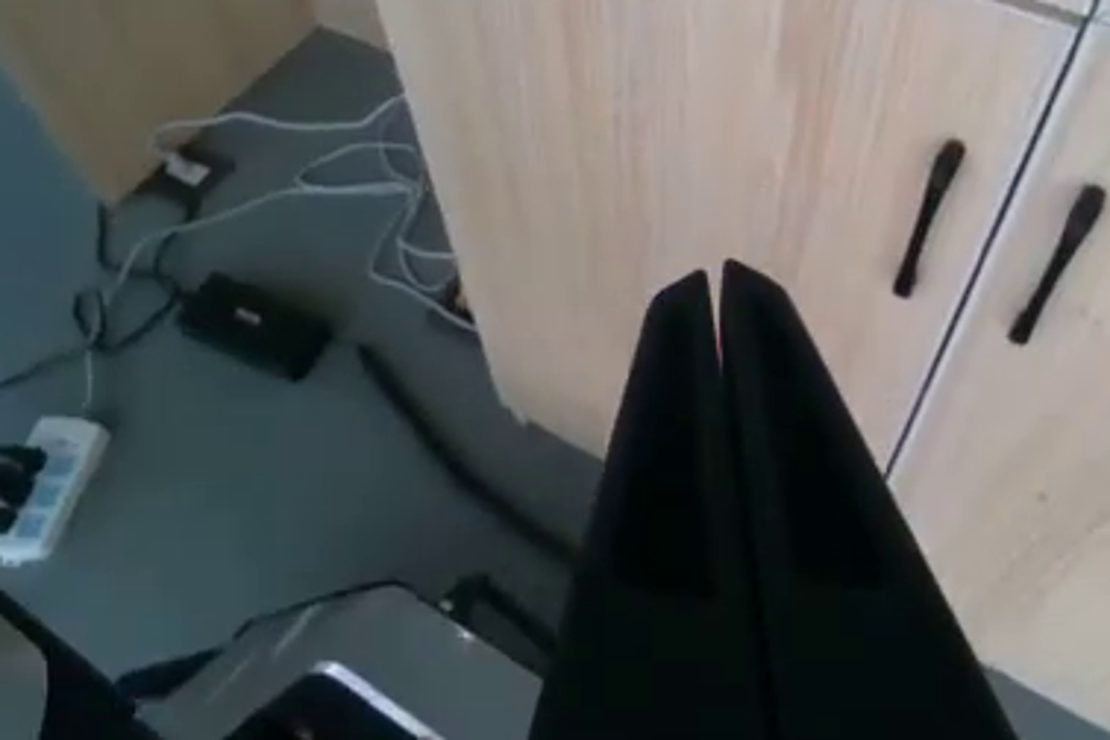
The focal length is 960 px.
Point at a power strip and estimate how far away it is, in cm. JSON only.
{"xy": [74, 441], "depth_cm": 125.0}
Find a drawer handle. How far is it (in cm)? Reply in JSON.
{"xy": [1093, 198], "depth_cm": 50.0}
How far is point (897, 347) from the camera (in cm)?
72.1
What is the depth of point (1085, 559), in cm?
83.7
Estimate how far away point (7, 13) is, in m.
1.234
